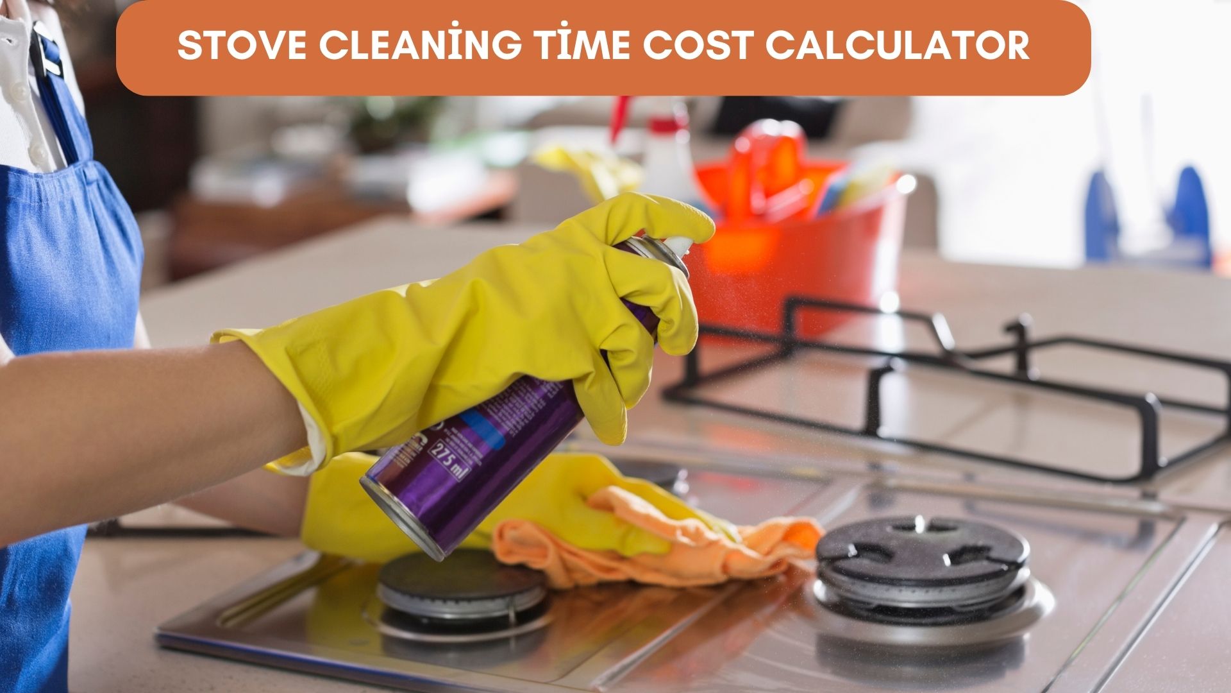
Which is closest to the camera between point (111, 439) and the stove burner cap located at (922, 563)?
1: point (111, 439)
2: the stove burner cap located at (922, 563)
1
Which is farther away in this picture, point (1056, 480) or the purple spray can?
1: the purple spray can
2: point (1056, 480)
2
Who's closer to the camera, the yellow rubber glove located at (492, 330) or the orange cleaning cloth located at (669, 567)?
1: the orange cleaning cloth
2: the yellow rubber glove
2
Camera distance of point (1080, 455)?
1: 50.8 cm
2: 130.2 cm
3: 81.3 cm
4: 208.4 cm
2
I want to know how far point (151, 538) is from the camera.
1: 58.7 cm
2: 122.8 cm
2
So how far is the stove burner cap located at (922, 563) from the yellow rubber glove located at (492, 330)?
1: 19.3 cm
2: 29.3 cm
2
